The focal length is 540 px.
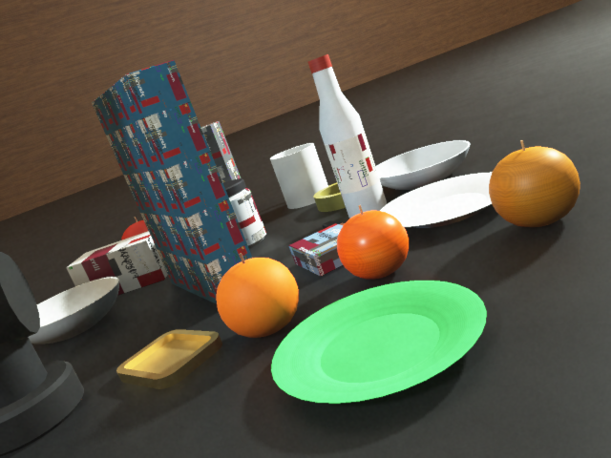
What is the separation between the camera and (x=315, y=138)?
1936 mm

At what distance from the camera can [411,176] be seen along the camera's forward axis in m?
0.789

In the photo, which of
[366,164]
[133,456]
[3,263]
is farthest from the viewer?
[366,164]

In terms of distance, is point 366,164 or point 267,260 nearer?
point 267,260

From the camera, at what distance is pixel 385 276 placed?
1.801 ft

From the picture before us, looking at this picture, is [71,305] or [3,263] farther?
[71,305]

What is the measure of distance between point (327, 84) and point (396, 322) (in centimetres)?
41.2

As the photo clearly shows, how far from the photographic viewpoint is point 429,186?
0.762m

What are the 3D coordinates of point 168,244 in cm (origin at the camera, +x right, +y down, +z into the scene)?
(-18.1, 2.1, 71.9)

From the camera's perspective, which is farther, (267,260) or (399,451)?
(267,260)

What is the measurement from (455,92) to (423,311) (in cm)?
152.4

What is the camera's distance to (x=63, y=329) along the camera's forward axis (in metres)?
0.686

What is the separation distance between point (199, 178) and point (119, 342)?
21.9 cm

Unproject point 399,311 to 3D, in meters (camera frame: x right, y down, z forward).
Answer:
(0.080, 0.070, 0.465)

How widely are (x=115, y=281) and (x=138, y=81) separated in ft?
1.093

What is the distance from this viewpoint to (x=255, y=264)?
504 millimetres

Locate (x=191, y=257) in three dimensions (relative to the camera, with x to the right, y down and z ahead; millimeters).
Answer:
(-137, 34, 654)

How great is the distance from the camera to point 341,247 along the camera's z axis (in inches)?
21.43

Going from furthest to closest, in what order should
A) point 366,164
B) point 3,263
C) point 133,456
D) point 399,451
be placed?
point 366,164, point 3,263, point 133,456, point 399,451

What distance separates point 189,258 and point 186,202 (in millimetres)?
91

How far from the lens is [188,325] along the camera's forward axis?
0.618m

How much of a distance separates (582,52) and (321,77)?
1.267 meters

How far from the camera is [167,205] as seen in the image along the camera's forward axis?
0.643m
